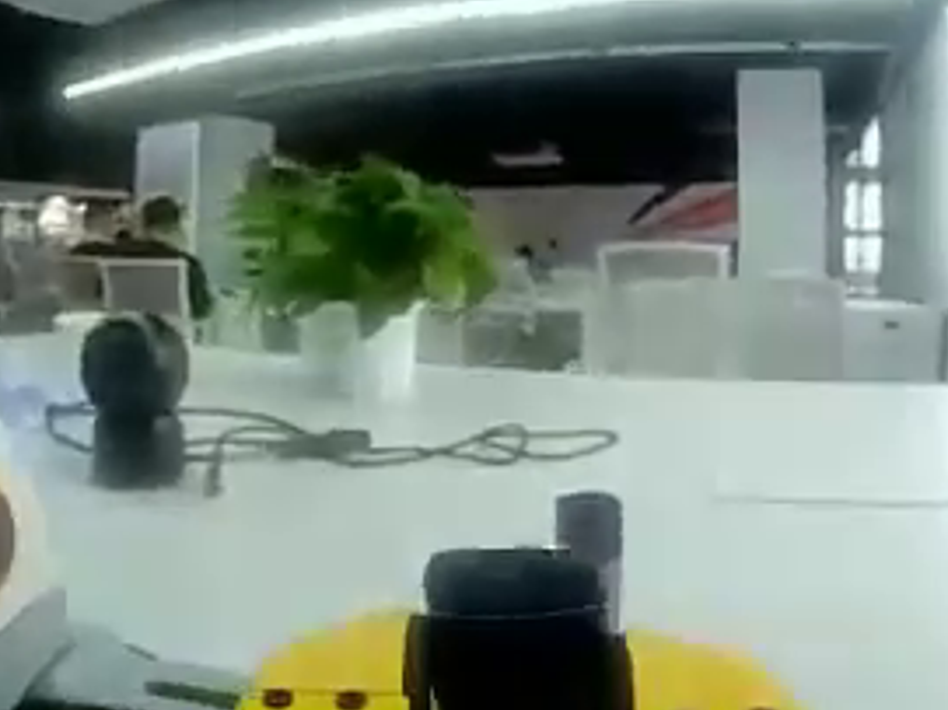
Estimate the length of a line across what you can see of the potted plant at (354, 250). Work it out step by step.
Actual size ≈ 23.3 cm
Edge pixels: (296, 321), (414, 178)
Apparent size = sqrt((414 - 296)^2 + (321 - 178)^2) = 185 px
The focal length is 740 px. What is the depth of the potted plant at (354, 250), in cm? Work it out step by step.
Distance from the camera = focal length * actual size / apparent size = 740 * 23.3 / 185 = 93.2 cm
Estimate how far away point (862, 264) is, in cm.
489.8
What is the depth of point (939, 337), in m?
2.411
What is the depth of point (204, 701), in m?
0.142
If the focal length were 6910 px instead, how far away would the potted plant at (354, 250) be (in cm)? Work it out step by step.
Distance from the camera = focal length * actual size / apparent size = 6910 * 23.3 / 185 = 870.3 cm
